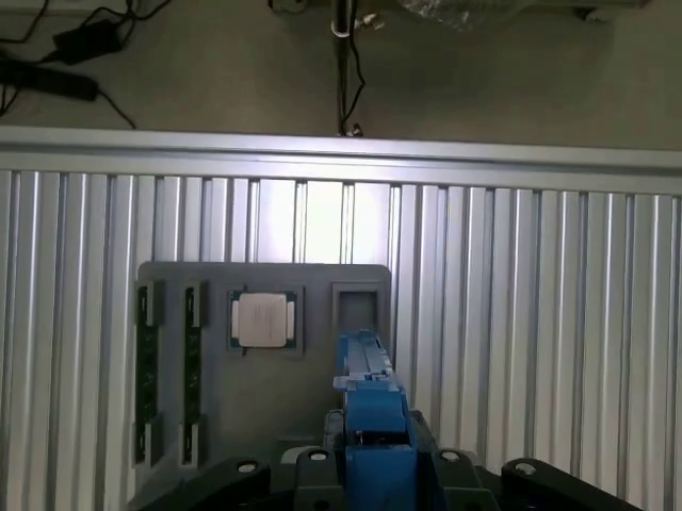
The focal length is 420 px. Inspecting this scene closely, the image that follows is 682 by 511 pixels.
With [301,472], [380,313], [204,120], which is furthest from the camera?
[204,120]

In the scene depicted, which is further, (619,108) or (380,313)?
(619,108)

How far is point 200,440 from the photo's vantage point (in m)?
0.332

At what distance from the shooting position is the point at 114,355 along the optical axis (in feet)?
1.121

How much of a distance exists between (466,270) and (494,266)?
0.95 inches

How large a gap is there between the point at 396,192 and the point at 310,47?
3.341 feet

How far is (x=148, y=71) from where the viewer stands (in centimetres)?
117.5

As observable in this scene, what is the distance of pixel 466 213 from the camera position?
1.151 feet

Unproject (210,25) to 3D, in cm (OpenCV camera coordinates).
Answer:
(-37.1, -67.5, 118.9)

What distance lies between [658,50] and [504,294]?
1346 mm

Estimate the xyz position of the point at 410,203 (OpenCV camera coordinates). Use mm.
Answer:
(59, -47, 349)

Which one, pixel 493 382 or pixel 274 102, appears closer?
pixel 493 382

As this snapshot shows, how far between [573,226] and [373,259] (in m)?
0.172

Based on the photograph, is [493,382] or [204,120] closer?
[493,382]

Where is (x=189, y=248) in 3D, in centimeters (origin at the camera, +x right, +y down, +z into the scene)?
(-12.4, -1.0, 34.4)

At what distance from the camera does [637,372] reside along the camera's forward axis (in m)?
0.348

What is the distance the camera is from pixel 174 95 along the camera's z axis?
1177 mm

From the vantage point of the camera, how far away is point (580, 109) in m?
1.201

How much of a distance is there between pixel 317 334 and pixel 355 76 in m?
1.035

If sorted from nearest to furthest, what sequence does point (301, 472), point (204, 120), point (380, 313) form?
point (301, 472) < point (380, 313) < point (204, 120)

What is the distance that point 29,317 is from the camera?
1.122 ft

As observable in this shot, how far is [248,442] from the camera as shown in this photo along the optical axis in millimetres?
336

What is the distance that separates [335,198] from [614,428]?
0.302 meters
